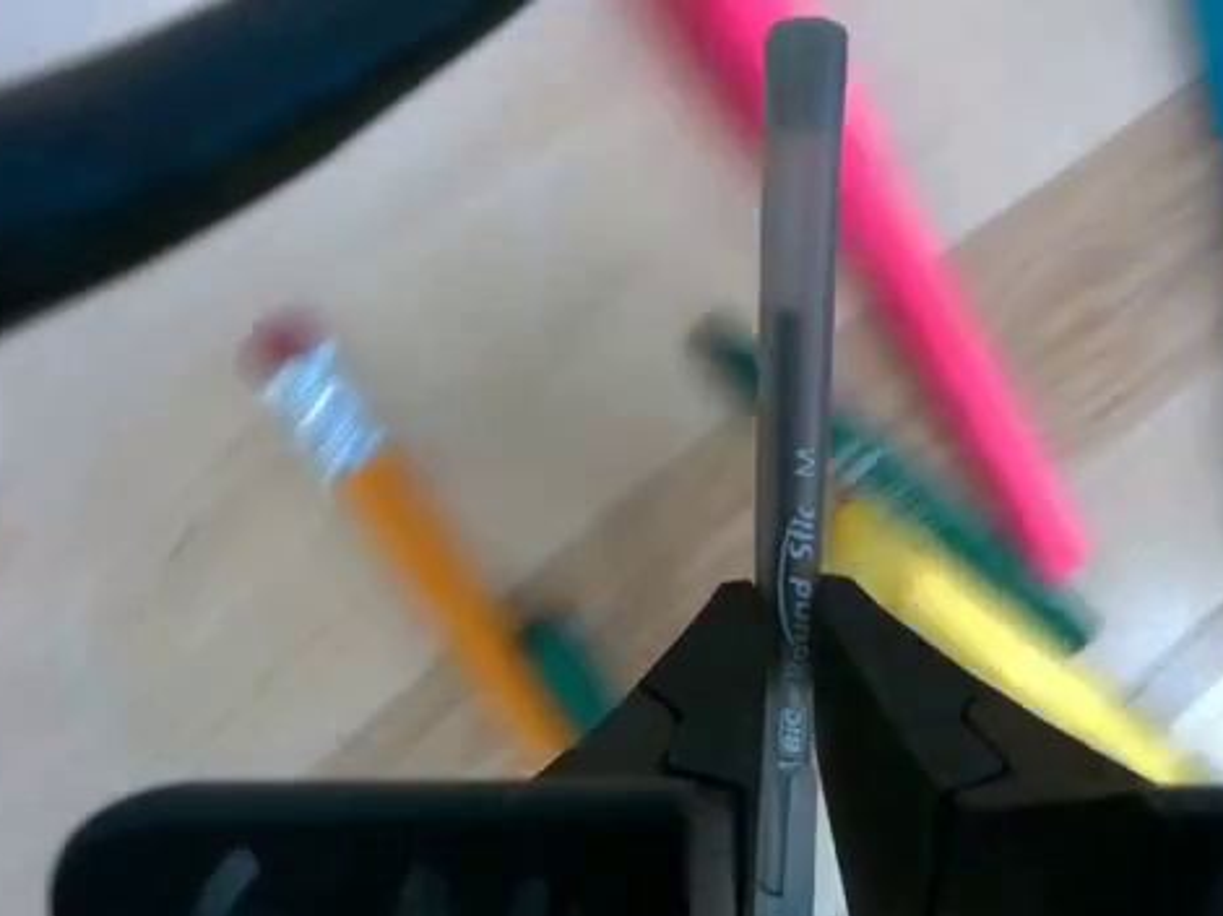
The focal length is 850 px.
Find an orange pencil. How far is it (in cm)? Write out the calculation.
Location: (313, 399)
Edges: (381, 557), (444, 515)
Apparent size = sqrt((444 - 381)^2 + (557 - 515)^2) = 76 px
Real size ≈ 1.0 cm
Depth = focal length * real size / apparent size = 850 * 1.0 / 76 = 11.2 cm
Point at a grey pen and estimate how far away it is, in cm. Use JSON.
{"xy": [789, 269], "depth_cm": 9.2}
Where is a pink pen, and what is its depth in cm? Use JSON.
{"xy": [922, 303], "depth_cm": 12.6}
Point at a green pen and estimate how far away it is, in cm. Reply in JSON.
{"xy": [875, 472], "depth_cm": 13.3}
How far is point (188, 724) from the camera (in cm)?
11.4
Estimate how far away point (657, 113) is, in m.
0.12
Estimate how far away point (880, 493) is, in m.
0.13
